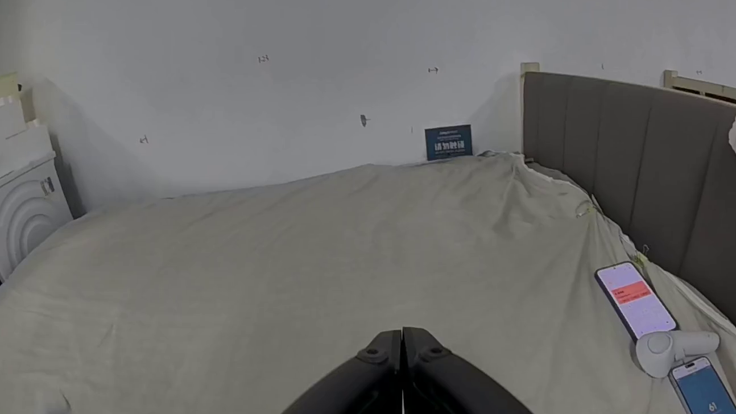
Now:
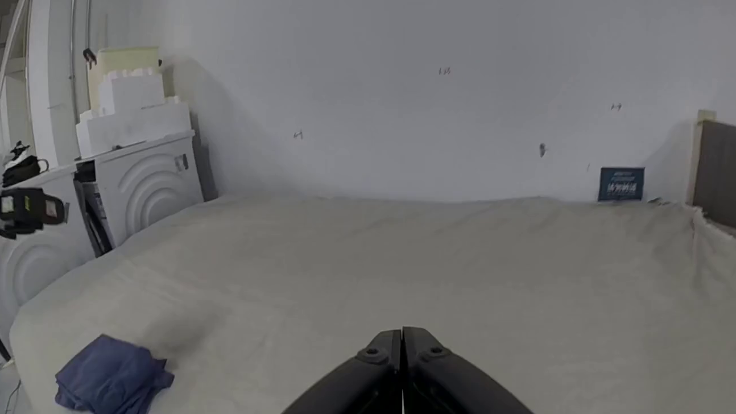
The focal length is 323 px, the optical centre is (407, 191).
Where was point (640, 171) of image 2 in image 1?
[466, 128]
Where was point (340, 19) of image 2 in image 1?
[170, 21]
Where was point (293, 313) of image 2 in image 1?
[133, 303]
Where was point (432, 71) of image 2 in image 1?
[253, 60]
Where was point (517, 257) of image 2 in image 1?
[325, 224]
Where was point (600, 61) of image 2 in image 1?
[414, 28]
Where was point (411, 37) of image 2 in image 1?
[232, 30]
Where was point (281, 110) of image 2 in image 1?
[126, 118]
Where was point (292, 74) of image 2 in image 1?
[132, 81]
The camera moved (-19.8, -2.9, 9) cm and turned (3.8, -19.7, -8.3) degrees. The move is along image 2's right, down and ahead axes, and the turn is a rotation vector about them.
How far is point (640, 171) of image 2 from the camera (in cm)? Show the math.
Same point in image 1: (466, 128)
Lens distortion: too large to triangulate
Depth by eye: about 97.9 cm
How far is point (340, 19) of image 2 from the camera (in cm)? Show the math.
Same point in image 1: (170, 21)
Lens distortion: too large to triangulate
Depth by eye: about 112.6 cm
